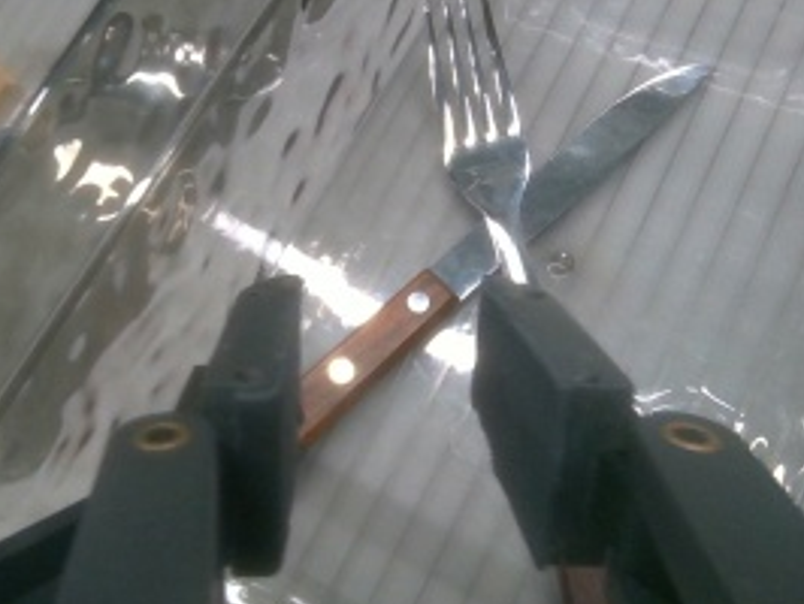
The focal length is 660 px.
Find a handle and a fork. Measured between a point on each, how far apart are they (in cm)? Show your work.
Handle: at (415, 309), depth: about 18.6 cm
Fork: at (485, 149), depth: about 20.3 cm
Offset across the image: about 5.4 cm
Depth offset = 20.3 - 18.6 = 1.7 cm
Straight-line distance = sqrt(offset across the image^2 + depth offset^2) = sqrt(5.4^2 + 1.7^2) = 5.7 cm
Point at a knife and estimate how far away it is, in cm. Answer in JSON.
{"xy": [596, 152], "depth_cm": 19.7}
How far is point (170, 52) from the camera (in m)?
0.17
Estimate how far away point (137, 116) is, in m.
0.17
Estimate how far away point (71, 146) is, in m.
0.15
